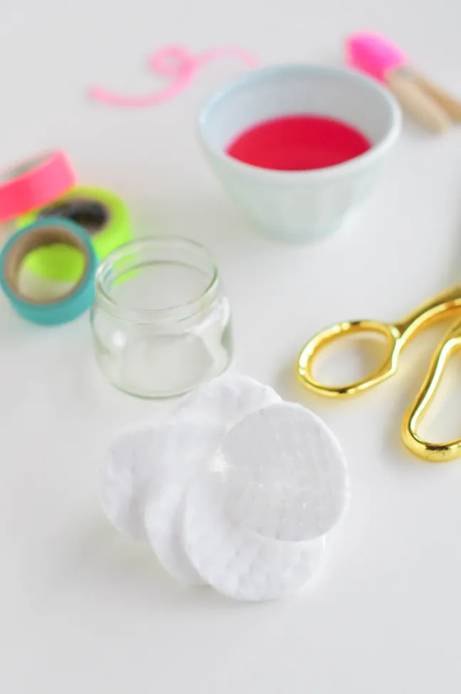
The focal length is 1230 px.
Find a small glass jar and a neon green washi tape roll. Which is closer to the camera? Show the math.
Small glass jar: at (161, 318), depth ≈ 56.0 cm
Neon green washi tape roll: at (92, 220), depth ≈ 64.8 cm
Comparison: 56.0 < 64.8
Answer: small glass jar
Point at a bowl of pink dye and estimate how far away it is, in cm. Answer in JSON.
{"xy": [299, 145], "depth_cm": 65.2}
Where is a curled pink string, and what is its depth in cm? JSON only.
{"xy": [172, 70], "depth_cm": 77.8}
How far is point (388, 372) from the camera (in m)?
0.545
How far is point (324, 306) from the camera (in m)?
0.597
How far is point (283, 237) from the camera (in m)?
0.627
